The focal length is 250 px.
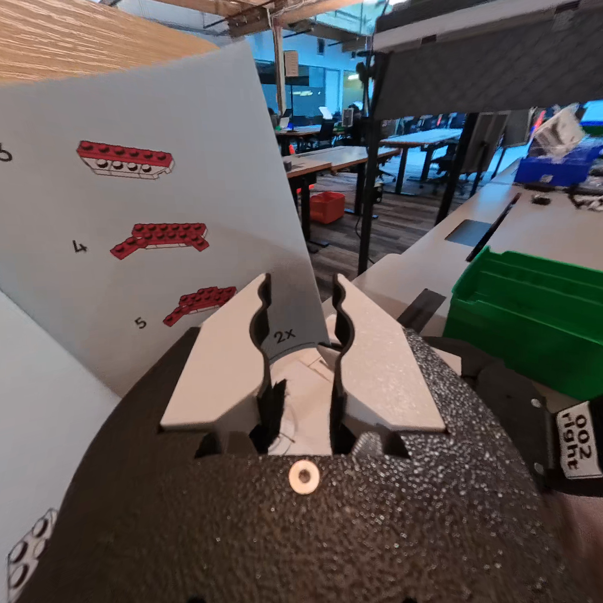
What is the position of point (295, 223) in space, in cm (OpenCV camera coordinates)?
(-0.4, -4.6, 14.9)

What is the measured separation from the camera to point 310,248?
259.9cm

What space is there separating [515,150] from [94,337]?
666.3 centimetres

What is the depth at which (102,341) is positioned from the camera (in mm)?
119

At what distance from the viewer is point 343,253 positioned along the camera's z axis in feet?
8.231

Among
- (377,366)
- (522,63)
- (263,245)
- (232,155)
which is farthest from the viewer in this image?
(522,63)

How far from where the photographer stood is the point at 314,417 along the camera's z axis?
0.333 meters

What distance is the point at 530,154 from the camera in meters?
1.487

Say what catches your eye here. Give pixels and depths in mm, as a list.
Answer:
- green bin [528,319]: 330 mm

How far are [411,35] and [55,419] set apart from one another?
0.480 meters

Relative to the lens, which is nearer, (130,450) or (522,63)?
(130,450)

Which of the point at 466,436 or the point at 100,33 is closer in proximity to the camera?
the point at 466,436

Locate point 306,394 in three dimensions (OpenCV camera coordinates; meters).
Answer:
(0.008, 0.133, 0.360)

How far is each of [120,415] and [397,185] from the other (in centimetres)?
460.8

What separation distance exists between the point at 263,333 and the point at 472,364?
16.4 centimetres

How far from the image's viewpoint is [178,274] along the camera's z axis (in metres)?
0.128

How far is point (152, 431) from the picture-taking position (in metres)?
0.061

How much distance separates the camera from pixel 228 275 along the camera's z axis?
0.466 ft
